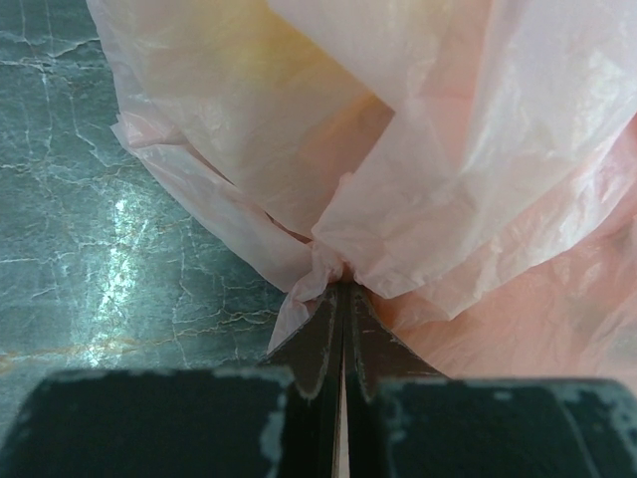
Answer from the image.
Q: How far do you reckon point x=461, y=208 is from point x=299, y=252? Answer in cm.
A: Around 5.3 centimetres.
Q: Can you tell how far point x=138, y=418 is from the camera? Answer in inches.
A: It's 1.3 inches away.
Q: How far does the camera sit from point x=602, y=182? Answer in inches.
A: It's about 5.4 inches away.
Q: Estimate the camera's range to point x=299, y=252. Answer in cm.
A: Somewhere near 14.1 centimetres.
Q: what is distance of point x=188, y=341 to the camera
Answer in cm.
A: Depth: 14.3 centimetres.
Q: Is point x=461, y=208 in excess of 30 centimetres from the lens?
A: no
